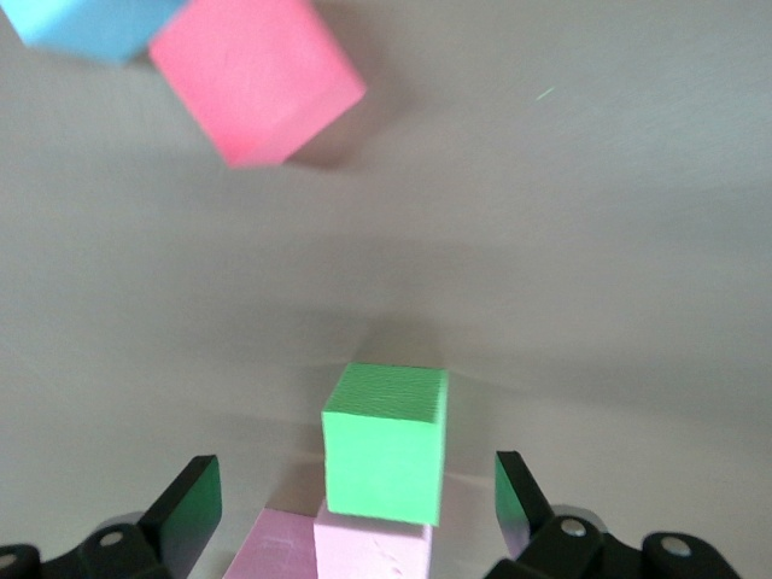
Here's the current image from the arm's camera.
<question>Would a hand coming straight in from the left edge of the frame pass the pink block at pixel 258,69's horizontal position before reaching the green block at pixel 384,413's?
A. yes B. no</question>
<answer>A</answer>
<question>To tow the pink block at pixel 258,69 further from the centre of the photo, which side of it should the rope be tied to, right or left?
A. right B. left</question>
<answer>B</answer>
